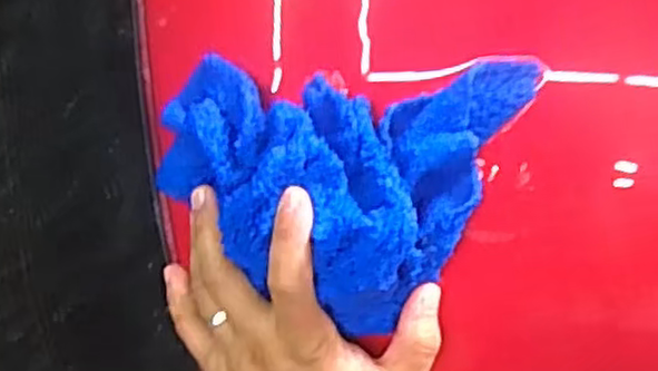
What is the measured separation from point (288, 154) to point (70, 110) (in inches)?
7.44

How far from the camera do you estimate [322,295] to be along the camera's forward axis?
0.407 m

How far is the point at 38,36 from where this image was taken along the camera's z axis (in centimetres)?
52.6

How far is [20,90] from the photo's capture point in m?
0.536

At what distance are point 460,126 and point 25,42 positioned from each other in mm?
308

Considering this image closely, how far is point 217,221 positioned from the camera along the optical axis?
1.402ft

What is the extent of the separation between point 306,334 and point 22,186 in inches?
9.69

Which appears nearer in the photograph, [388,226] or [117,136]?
[388,226]

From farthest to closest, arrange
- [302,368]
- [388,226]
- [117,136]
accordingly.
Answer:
[117,136], [302,368], [388,226]

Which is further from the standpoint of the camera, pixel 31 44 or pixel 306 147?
pixel 31 44

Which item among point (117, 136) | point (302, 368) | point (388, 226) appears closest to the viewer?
point (388, 226)

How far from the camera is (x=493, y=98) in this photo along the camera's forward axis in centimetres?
41.2

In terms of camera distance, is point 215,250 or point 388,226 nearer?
point 388,226

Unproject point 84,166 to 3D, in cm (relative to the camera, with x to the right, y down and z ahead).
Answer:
(-16.0, -1.2, 51.4)

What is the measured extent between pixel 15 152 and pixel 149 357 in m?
0.170

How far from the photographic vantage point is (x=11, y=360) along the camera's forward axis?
0.566 metres

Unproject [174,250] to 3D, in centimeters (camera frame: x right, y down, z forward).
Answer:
(-9.4, 3.9, 47.8)

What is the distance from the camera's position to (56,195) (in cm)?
52.4

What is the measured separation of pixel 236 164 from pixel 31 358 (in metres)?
0.243

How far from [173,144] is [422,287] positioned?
6.74 inches

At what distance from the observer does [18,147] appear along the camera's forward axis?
54.1 centimetres

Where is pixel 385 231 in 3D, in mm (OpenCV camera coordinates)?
(27, 22, 376)

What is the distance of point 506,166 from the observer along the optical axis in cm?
96.7
